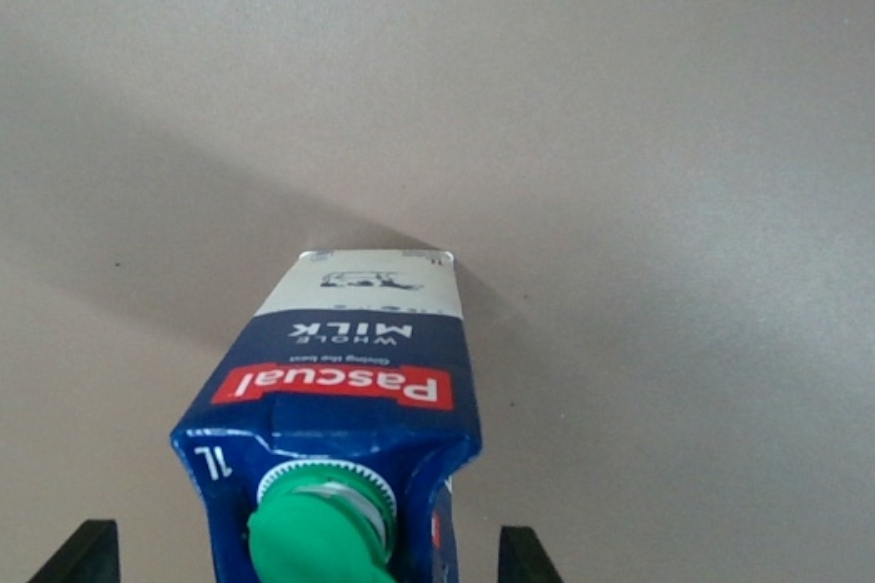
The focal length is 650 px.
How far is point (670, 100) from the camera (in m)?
0.285
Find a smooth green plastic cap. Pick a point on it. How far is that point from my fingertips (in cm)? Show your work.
Where the fingertips would meet: at (309, 561), depth ~ 16.4 cm
Smooth green plastic cap: at (320, 555), depth ~ 12.9 cm
Forward = object depth - fingertip depth = 12.9 - 16.4 = -3.5 cm
Right of the fingertips ~ 0.4 cm
Down from the fingertips ~ -1.5 cm
Distance = sqrt(forward**2 + right**2 + down**2) = sqrt((-3.5)**2 + 0.4**2 + (-1.5)**2) = 3.8 cm
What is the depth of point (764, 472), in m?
0.334
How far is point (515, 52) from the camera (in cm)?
28.5
